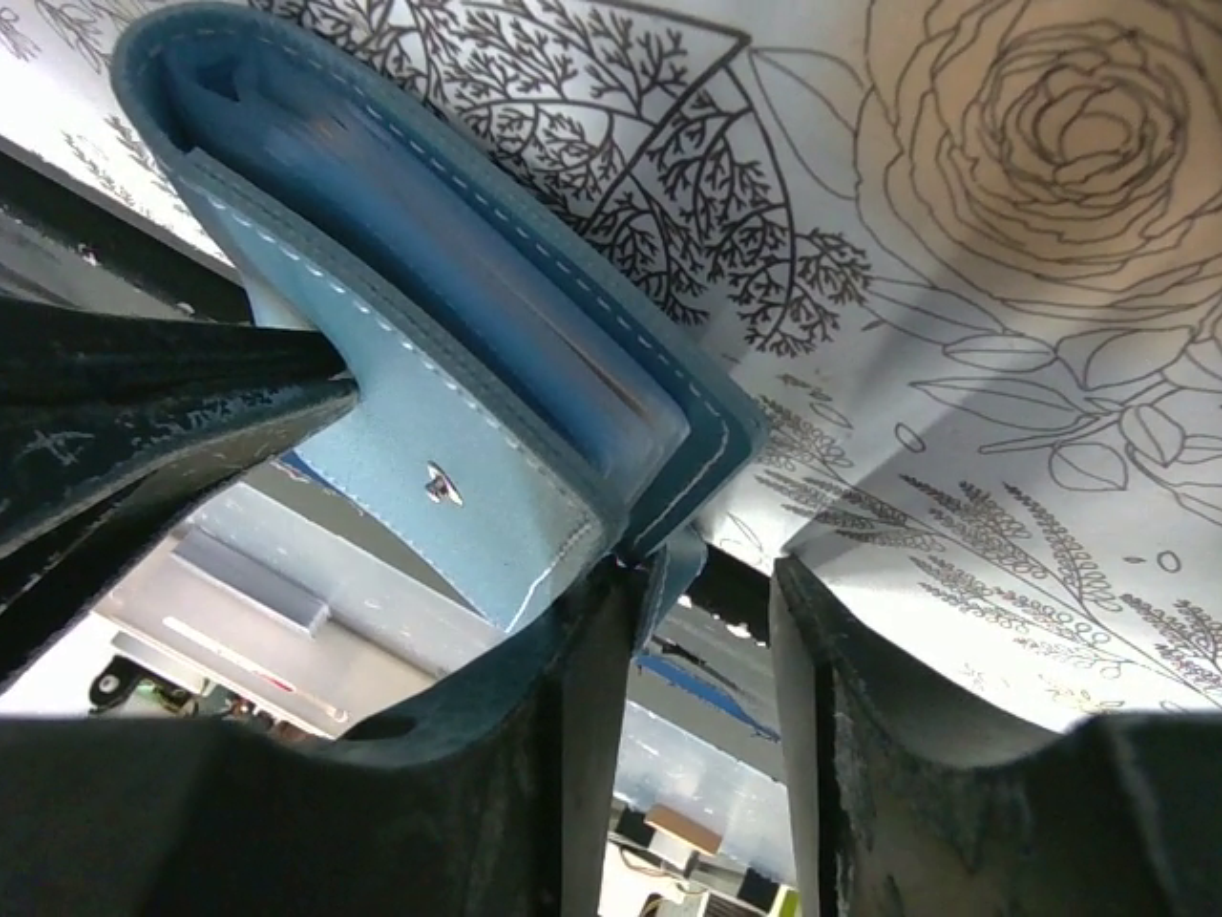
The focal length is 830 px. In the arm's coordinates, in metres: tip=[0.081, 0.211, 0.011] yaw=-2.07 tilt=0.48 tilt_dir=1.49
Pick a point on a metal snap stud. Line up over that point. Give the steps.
Metal snap stud: pixel (440, 486)
Going straight down, the gripper lands at: (714, 538)
Offset right in the picture ~ -0.041 m
Offset up in the picture ~ 0.022 m
Picture right, in the arm's axes = (cos(yaw), sin(yaw)) = (cos(-2.07), sin(-2.07)) = (-0.479, -0.878)
Picture up, in the arm's axes = (-sin(yaw), cos(yaw)) = (0.878, -0.479)
Move = offset right * picture right + offset up * picture up = -0.041 * (-0.479, -0.878) + 0.022 * (0.878, -0.479) = (0.039, 0.025) m
New position = tip + move = (0.081, 0.211) + (0.039, 0.025) = (0.120, 0.236) m
Length of the move = sqrt(0.039**2 + 0.025**2) = 0.046 m
Lined up to begin with (within 0.02 m)? 0.046 >= 0.02, so no
